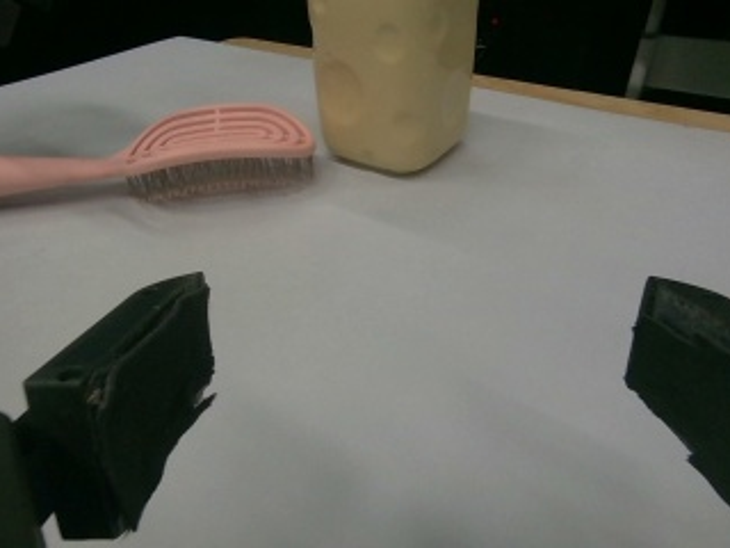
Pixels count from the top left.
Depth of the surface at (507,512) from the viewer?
It's about 149 mm away.
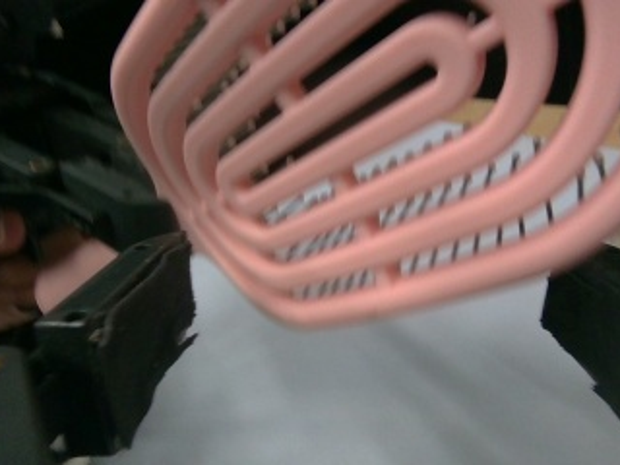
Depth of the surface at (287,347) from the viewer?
It's about 335 mm away.
